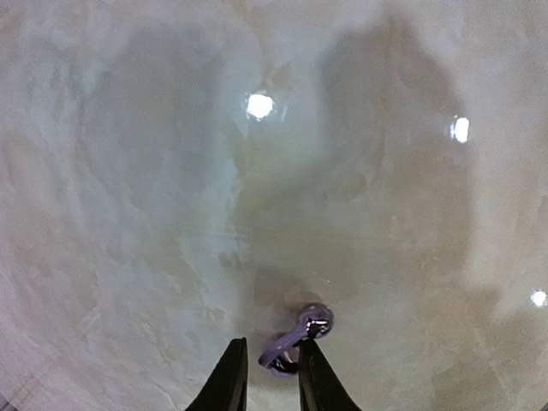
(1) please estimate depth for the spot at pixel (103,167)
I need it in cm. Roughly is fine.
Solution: Approx. 10 centimetres
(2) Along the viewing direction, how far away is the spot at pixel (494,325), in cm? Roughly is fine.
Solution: Approx. 9 centimetres
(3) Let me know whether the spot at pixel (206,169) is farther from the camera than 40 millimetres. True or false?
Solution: True
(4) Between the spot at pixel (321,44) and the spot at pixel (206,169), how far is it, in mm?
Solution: Approx. 52 millimetres
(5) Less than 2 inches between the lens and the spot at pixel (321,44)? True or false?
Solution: False
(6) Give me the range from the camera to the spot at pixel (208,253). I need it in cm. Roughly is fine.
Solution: Approx. 10 centimetres
